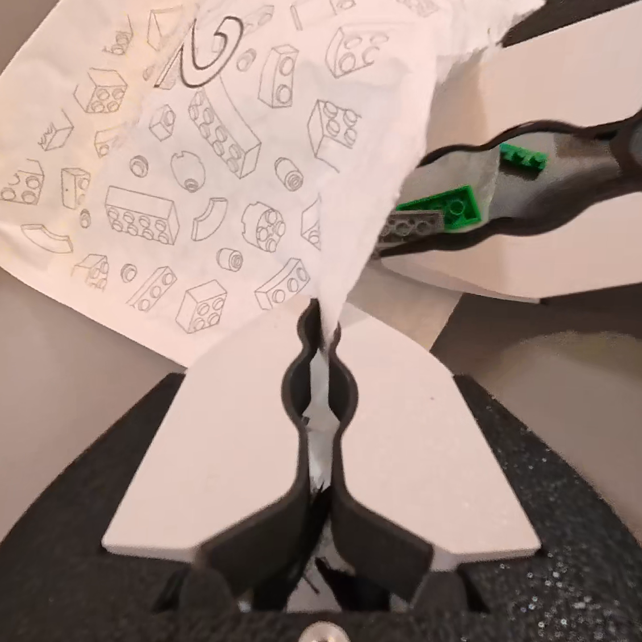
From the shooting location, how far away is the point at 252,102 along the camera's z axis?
13.9 cm

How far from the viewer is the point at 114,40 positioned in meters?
0.193

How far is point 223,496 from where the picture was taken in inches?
2.74

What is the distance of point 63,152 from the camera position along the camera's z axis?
0.603ft

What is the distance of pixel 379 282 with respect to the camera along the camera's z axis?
0.191 m

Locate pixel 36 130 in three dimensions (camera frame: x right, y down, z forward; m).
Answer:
(-0.113, -0.075, 0.184)

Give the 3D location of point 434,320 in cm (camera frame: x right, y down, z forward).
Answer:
(4.7, 0.0, 19.1)

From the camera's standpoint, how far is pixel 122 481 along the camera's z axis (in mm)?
72

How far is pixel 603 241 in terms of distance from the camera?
13.3 centimetres

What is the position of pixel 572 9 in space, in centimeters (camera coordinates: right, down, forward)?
(6.4, -7.9, 12.0)

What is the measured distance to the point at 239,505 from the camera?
0.068 meters

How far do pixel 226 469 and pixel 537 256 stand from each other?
114mm

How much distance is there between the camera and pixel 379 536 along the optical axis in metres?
0.067
